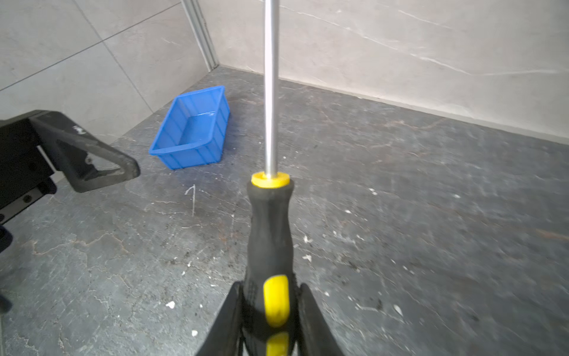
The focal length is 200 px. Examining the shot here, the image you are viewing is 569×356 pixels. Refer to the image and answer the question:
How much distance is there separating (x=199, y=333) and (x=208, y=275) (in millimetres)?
63

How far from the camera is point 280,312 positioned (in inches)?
2.55

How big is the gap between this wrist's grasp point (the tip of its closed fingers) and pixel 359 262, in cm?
20.4

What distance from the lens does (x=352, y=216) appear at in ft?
0.967

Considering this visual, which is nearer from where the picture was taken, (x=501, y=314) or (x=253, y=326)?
(x=253, y=326)

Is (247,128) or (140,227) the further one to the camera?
(247,128)

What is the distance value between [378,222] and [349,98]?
11.21 inches

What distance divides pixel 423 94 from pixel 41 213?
85.1 cm

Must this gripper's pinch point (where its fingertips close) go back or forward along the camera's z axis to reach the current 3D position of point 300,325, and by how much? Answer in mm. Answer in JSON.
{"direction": "back", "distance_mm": 31}

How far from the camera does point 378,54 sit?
1.311ft

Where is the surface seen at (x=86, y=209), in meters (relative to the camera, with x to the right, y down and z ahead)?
(-0.397, 0.063, 0.423)

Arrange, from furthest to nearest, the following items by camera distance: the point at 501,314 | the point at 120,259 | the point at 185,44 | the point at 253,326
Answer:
the point at 185,44, the point at 120,259, the point at 501,314, the point at 253,326

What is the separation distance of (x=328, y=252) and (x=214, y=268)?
16.6 cm

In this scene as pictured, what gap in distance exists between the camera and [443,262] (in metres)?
0.239

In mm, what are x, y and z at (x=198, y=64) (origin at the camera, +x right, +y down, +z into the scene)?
(-280, -397, 744)

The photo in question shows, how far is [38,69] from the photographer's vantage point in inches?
18.92

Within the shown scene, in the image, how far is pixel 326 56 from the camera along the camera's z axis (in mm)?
471

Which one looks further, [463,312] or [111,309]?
[111,309]

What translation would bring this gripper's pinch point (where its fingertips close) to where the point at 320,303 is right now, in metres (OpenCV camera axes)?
(0.058, 0.092, 0.146)

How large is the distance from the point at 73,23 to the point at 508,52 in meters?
0.886

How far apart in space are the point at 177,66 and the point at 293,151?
0.579 meters

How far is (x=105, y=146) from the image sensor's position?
0.520ft

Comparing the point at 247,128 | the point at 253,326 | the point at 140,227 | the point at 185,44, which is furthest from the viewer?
the point at 185,44

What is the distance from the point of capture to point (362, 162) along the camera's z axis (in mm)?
346

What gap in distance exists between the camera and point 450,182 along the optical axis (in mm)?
294

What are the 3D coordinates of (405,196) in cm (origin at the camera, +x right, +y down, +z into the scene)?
(19.7, 2.7, 29.5)

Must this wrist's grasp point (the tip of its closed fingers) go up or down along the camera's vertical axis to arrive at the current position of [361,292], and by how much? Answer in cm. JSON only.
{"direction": "down", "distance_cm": 7.8}
